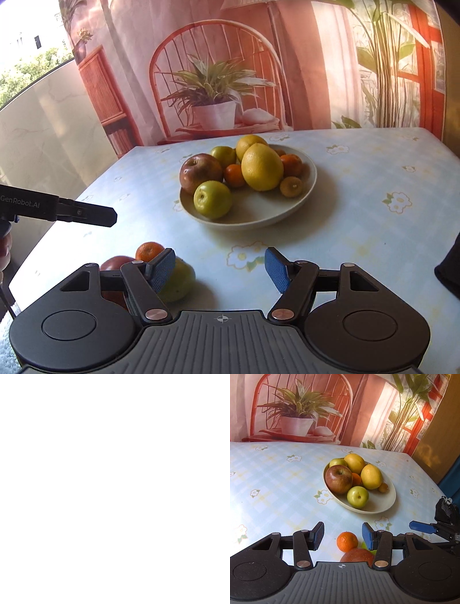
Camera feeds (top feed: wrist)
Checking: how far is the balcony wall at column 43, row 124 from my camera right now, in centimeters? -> Maybe 75.9 centimeters.
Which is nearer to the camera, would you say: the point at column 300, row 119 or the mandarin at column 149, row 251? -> The mandarin at column 149, row 251, I think.
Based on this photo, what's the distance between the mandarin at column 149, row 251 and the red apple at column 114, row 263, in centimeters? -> About 4.9 centimeters, straight-line.
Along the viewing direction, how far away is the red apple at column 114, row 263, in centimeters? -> About 18.5 centimeters from the camera.
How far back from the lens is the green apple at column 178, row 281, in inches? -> Depth: 7.3 inches.
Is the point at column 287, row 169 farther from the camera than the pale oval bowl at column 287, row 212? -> Yes.
